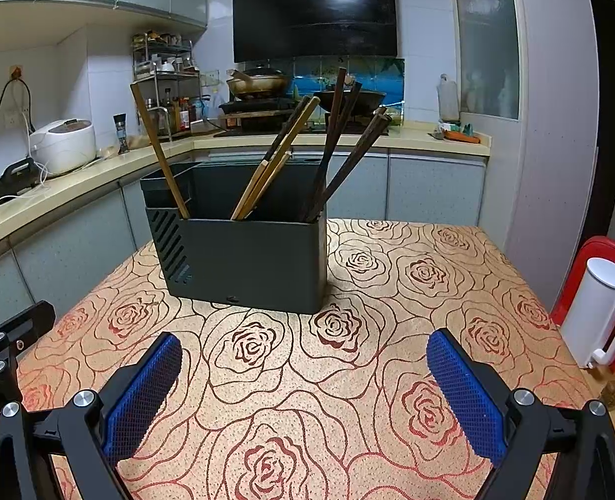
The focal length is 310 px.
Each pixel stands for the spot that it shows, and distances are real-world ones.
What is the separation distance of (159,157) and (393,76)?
149.5cm

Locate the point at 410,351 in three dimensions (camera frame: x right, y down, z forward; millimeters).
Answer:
(105, 103, 286)

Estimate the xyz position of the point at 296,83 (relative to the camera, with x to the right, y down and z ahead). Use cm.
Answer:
(-6.0, -90.6, 148.7)

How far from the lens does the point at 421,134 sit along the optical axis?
1.166 m

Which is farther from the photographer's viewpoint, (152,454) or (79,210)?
(79,210)

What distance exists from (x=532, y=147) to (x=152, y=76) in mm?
1567

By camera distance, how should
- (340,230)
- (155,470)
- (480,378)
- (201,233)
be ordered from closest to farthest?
(480,378) → (155,470) → (201,233) → (340,230)

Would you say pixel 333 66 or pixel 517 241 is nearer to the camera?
pixel 517 241

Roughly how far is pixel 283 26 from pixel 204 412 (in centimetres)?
162.9

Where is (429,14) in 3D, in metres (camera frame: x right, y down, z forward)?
(0.641, -1.233, 1.149)

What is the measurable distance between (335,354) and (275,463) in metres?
0.128

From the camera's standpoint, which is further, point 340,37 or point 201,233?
point 340,37

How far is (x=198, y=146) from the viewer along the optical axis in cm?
118.2

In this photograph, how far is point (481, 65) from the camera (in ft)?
3.103

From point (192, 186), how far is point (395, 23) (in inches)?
55.70

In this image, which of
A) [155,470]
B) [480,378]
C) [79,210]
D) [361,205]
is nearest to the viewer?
[480,378]

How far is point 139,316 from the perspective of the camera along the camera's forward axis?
13.42 inches

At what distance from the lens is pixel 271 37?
4.202 ft

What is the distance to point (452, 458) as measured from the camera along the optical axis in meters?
0.174

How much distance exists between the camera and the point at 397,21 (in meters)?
1.210

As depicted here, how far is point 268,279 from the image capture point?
33.4 centimetres

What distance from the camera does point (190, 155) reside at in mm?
1189

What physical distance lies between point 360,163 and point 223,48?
1152 mm
